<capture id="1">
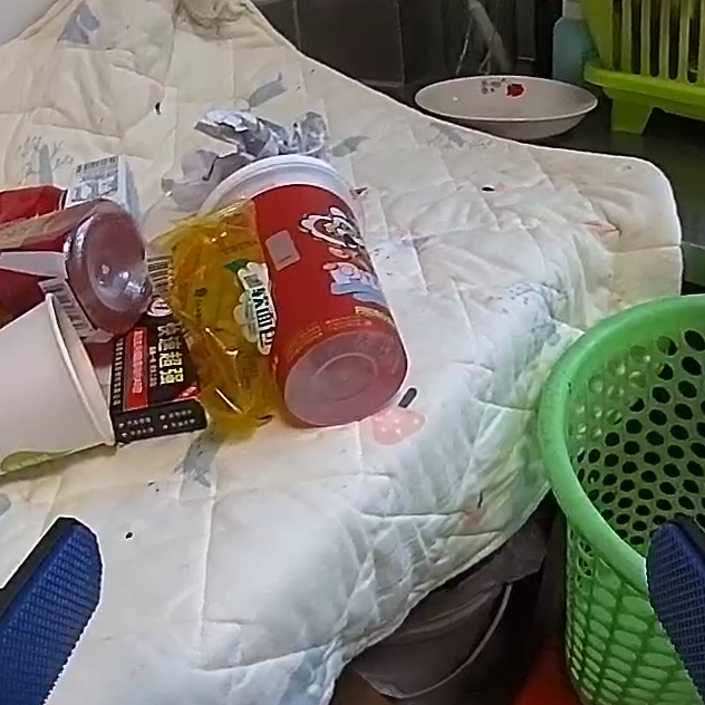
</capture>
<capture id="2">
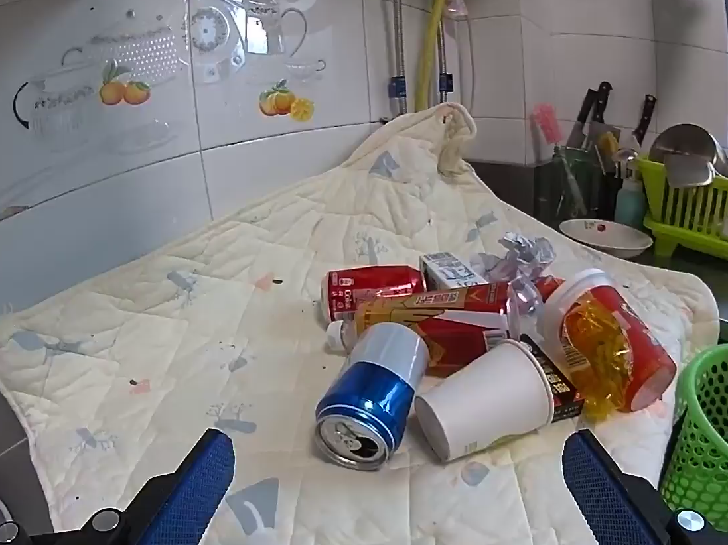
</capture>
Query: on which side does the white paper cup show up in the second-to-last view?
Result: left
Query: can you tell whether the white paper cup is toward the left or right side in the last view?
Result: right
